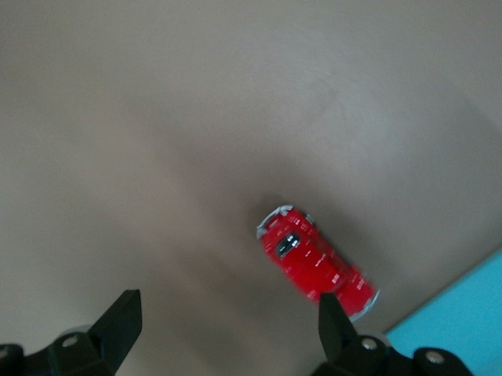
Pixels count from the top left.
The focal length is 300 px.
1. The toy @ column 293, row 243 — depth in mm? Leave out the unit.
229
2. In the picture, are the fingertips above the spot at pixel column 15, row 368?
yes
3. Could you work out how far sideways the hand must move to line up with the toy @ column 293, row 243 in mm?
42 to the right
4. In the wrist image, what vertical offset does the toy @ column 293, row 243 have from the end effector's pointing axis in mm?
11 up
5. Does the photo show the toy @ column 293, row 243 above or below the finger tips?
above
